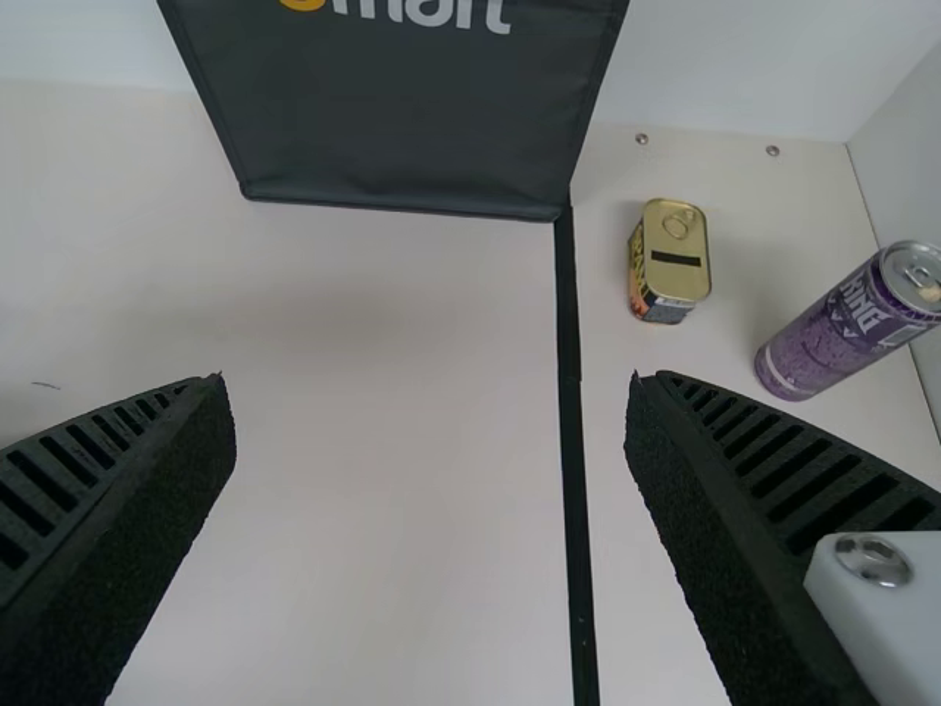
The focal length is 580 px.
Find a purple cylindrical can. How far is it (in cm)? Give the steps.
Pixel: (887, 302)
Endpoints: (833, 287), (876, 359)
Apparent span = √((876 − 833)² + (359 − 287)²) = 84 px
Physical span ≈ 5.7 cm
Distance from the camera = focal length × physical span ÷ apparent span = 580 × 5.7 ÷ 84 = 39.4 cm
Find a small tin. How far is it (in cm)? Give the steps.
Pixel: (668, 246)
Endpoints: (670, 200), (670, 322)
Apparent span = 322 − 200 = 122 px
Physical span ≈ 10.8 cm
Distance from the camera = focal length × physical span ÷ apparent span = 580 × 10.8 ÷ 122 = 51.3 cm
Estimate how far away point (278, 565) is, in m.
0.399
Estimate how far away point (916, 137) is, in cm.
53.2
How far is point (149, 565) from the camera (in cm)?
8.3
